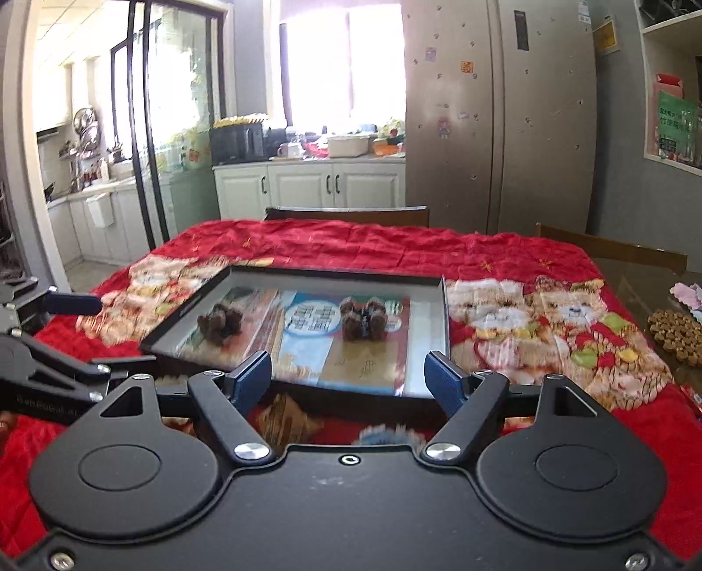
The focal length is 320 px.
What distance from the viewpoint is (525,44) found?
98.8 cm

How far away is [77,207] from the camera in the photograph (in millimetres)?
2511

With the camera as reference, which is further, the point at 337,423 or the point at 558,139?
the point at 558,139

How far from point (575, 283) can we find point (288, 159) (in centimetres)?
182.3

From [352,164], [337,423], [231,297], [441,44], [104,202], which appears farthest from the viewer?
[104,202]

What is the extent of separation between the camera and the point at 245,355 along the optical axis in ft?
1.120

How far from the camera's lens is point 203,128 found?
2.083m

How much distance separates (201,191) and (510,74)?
2124 mm

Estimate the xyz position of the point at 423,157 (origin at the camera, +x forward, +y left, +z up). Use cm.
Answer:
(136.3, -33.1, 53.0)

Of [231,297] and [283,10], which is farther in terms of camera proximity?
[283,10]

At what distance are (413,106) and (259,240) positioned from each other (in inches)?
40.02

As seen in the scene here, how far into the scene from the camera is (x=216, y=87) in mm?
2071

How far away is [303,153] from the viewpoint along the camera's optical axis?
2.004 metres

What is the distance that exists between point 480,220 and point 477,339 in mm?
1187

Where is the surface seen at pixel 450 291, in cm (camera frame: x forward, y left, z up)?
(45.2, -14.5, -2.2)

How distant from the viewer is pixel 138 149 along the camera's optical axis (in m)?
1.553

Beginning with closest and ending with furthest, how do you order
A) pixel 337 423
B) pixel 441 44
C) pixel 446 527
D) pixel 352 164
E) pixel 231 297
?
pixel 446 527, pixel 337 423, pixel 231 297, pixel 441 44, pixel 352 164

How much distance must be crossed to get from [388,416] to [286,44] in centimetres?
262.1

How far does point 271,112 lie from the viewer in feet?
7.125

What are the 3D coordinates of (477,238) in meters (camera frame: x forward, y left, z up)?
(0.617, -0.256, 0.076)

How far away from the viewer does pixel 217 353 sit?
0.343m

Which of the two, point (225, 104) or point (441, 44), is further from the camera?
point (225, 104)

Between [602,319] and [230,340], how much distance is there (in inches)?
19.37
